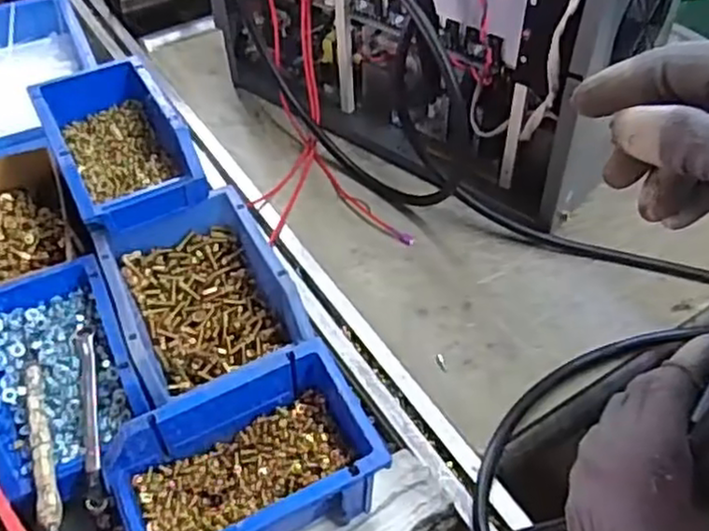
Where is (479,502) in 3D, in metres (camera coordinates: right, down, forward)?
(0.087, 0.164, 0.487)

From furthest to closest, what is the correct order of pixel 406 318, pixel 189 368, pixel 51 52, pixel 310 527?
1. pixel 51 52
2. pixel 406 318
3. pixel 189 368
4. pixel 310 527

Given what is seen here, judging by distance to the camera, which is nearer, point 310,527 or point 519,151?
point 310,527

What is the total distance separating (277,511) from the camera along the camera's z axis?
41.0 centimetres

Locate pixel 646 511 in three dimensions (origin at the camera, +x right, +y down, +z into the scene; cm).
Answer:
(13.8, 11.6, 33.0)

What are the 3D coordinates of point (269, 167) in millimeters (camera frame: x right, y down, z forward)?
(-93, -108, 764)

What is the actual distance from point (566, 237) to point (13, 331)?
19.24 inches

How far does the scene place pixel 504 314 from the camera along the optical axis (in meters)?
0.612

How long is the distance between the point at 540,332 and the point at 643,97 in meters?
0.335

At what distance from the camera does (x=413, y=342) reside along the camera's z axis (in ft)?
1.979

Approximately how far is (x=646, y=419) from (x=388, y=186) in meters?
0.434

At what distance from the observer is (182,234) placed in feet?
1.930

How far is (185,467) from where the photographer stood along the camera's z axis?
0.478m

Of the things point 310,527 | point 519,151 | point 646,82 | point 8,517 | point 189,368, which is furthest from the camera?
point 519,151

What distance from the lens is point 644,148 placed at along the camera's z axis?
27.4 centimetres

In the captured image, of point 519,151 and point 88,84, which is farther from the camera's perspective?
point 519,151

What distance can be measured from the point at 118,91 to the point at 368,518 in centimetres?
43.7

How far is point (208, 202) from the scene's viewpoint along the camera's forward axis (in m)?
0.588

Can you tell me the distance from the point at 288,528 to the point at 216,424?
8.5 cm

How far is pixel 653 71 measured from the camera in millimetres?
283

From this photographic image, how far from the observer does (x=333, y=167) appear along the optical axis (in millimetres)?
753

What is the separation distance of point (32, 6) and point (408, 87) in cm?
47.4

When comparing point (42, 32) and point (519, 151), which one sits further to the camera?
point (42, 32)
